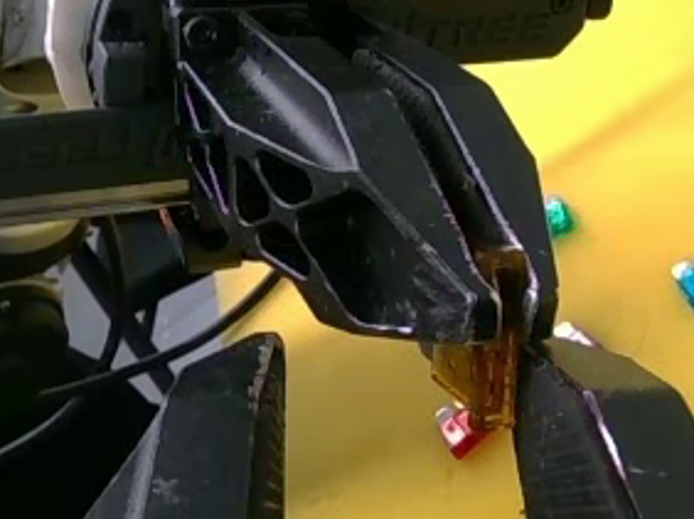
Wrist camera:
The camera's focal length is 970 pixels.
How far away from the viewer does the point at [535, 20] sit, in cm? 17.2cm
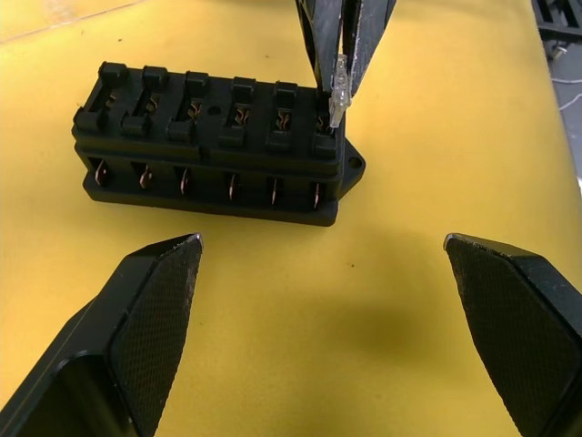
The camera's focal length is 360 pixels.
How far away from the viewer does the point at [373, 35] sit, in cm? 9.9cm
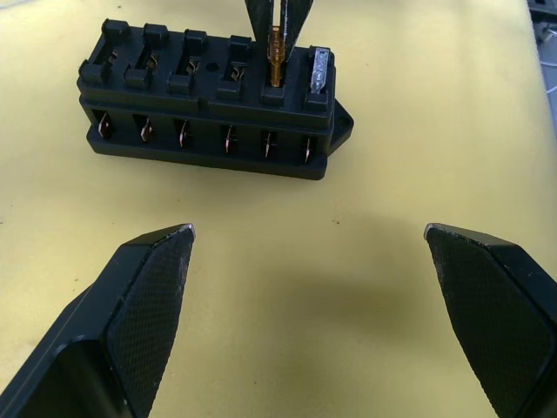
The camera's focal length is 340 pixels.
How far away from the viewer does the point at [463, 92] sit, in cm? 16.6cm
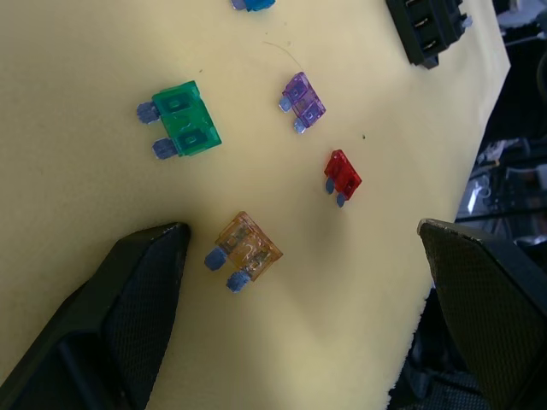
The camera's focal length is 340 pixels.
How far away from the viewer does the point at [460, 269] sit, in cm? 7.9cm
